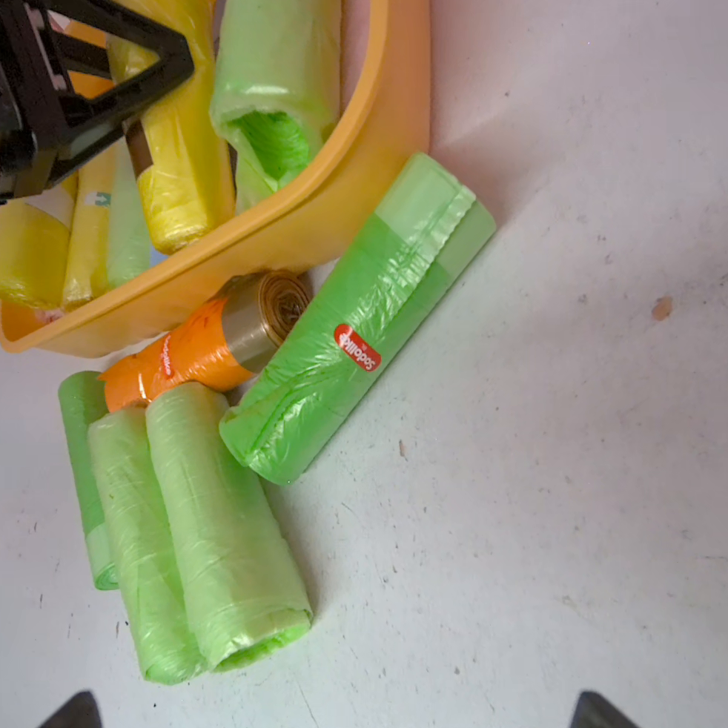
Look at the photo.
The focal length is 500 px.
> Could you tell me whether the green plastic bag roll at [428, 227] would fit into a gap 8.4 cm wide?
yes
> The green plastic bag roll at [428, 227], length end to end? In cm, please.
14.1 cm
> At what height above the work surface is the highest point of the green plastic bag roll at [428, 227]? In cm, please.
4.7 cm
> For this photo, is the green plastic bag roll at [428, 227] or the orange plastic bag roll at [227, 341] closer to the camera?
the green plastic bag roll
